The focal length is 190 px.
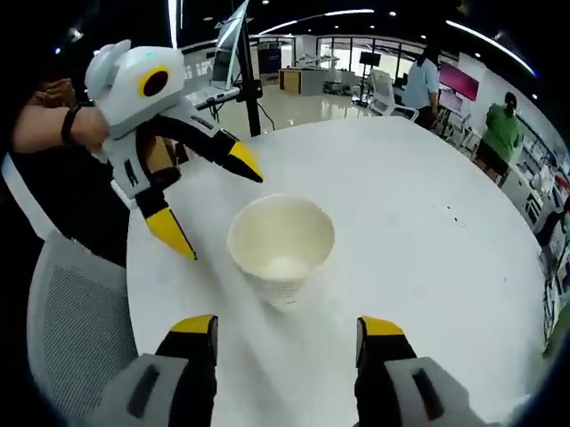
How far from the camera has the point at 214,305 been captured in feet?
0.660

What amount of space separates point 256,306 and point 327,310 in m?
0.083

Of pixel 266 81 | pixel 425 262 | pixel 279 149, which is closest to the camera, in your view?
pixel 425 262

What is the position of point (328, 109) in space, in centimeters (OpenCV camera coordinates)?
(76.9, -214.7, 287.2)

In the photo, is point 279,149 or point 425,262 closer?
point 425,262

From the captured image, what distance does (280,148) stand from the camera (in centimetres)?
43.6

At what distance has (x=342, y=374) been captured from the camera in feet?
0.476

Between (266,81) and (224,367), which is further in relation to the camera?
(266,81)

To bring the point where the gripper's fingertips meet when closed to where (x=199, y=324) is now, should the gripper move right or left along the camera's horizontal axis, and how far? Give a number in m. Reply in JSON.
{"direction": "left", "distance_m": 0.058}

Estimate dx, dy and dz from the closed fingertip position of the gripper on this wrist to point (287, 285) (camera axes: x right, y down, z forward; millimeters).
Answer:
(-11, -20, -17)

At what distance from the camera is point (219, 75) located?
1.170 ft

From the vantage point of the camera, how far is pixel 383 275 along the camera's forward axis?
21.9 centimetres

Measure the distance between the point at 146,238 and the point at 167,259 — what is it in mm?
81

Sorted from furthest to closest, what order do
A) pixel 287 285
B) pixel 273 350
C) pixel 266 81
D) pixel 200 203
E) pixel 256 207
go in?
1. pixel 266 81
2. pixel 200 203
3. pixel 273 350
4. pixel 256 207
5. pixel 287 285

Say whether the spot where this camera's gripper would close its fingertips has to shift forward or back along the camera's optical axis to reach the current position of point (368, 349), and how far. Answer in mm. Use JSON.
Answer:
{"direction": "back", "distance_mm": 64}

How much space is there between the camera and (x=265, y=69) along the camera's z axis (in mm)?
3880

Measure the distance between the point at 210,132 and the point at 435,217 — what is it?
0.394 metres

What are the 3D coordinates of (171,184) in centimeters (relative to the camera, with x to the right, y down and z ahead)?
(-26.7, -9.8, 36.7)

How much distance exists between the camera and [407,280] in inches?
8.26

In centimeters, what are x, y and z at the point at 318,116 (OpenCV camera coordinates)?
(51.5, -176.0, 258.3)

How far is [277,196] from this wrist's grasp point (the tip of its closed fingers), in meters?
0.085

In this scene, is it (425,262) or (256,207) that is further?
(425,262)

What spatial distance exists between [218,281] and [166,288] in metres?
0.084

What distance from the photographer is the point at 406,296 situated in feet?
0.641

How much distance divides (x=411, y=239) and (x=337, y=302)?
6.52 inches

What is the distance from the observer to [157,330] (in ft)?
0.566

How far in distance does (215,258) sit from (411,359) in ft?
0.807
